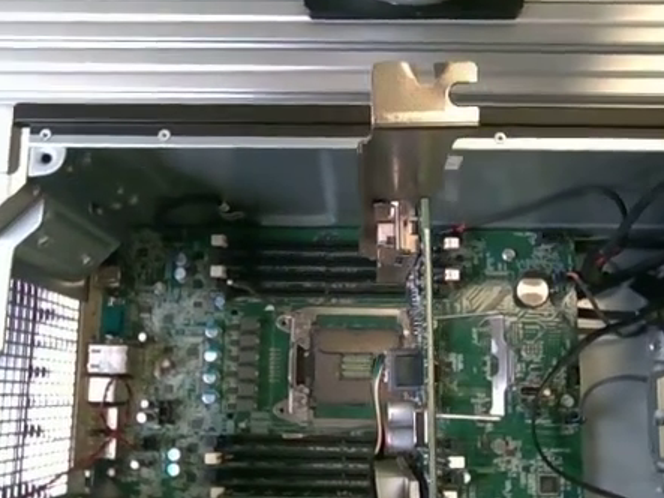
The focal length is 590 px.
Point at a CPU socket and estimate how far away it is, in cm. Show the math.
Pixel: (337, 344)
Edge pixels: (341, 425), (345, 308)
Size in pixels = sqrt((345 - 341)**2 + (425 - 308)**2) = 117 px
Physical size ~ 7.4 cm
Distance = focal length * physical size / size in pixels = 590 * 7.4 / 117 = 37.3 cm
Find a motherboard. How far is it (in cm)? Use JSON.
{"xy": [264, 341], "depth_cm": 38.0}
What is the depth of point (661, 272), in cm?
38.5
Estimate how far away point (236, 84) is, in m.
0.426
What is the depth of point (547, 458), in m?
0.368
